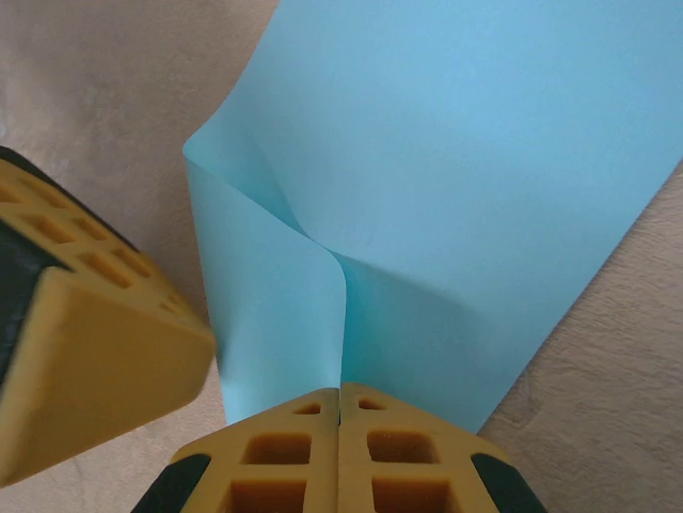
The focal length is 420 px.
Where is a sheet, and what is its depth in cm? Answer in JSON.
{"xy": [459, 182], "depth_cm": 8.6}
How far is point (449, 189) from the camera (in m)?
0.087
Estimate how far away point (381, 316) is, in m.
0.092
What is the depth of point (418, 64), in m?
0.093
